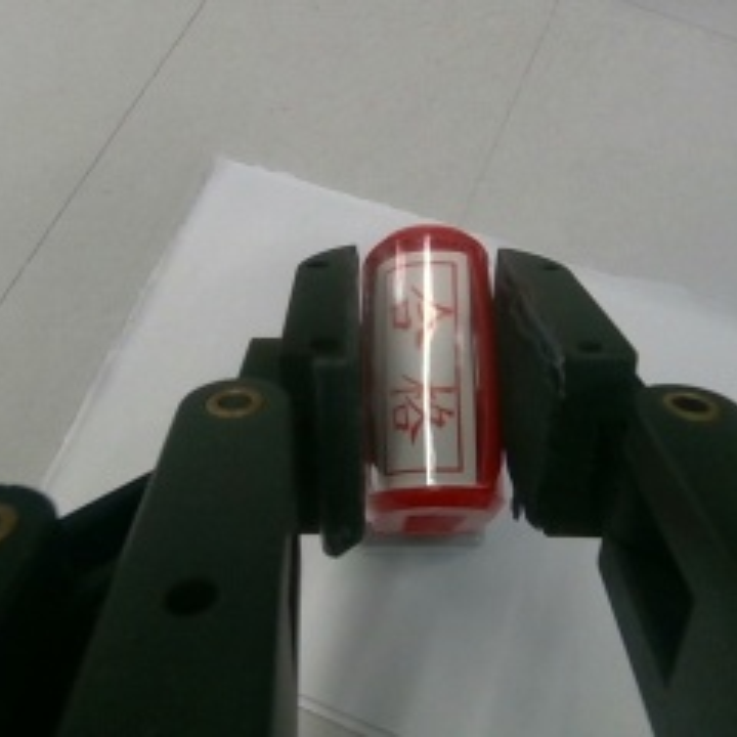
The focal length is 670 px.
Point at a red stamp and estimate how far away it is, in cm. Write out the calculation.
Pixel: (428, 376)
Edge pixels: (427, 225), (435, 535)
Apparent span = √((435 − 427)² + (535 − 225)²) = 310 px
Actual span ≈ 4.8 cm
Distance = focal length × actual span / apparent span = 670 × 4.8 / 310 = 10.4 cm
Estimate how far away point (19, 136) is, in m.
0.170
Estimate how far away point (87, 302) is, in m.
0.156
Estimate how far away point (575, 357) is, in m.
0.080
